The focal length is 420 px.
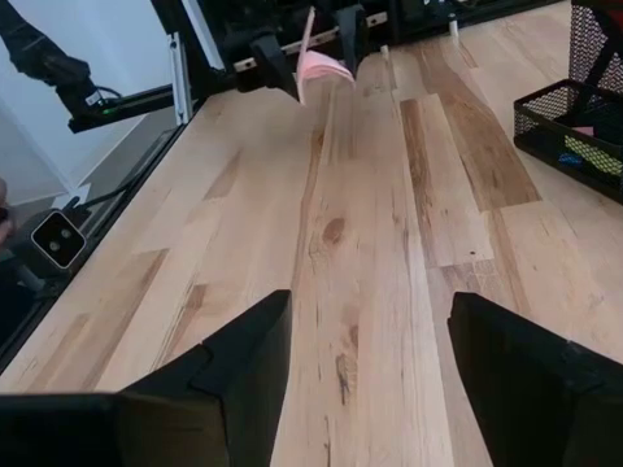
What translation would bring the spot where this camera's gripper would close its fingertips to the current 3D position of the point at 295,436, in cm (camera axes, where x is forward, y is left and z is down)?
(10.5, 2.5, 8.5)

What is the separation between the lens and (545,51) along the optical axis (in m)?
0.48

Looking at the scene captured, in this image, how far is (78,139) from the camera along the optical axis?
2.99 m

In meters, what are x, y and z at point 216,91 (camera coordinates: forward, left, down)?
(0.732, 0.163, -0.245)

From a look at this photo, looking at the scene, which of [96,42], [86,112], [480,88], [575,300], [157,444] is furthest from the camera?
[96,42]

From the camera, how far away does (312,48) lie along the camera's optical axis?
388 mm

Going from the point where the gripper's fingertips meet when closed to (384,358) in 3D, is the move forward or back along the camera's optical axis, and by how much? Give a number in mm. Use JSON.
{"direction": "forward", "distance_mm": 120}

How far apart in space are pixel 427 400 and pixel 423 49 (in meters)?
0.53

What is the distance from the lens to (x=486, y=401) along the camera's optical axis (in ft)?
0.27

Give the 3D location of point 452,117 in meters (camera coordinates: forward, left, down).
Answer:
(0.420, -0.144, -0.119)

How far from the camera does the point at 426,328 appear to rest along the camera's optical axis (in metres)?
0.23

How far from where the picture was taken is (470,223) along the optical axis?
289 millimetres

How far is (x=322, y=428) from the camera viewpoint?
212mm

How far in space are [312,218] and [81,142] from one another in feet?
10.36

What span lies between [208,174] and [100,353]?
24.1 centimetres

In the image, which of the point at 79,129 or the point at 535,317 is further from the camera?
the point at 79,129

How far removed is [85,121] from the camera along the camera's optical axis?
2.604 feet

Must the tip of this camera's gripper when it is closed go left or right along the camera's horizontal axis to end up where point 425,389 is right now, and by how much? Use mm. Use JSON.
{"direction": "right", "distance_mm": 40}

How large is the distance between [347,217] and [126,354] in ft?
0.62

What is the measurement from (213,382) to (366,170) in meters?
0.34

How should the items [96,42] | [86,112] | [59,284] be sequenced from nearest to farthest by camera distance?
1. [59,284]
2. [86,112]
3. [96,42]

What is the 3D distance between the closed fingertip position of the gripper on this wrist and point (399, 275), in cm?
16.6

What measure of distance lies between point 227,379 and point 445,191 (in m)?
0.30

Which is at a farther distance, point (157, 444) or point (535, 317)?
point (535, 317)

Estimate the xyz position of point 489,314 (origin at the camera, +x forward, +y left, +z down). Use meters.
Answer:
(0.085, -0.037, 0.017)

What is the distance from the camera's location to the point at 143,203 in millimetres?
479
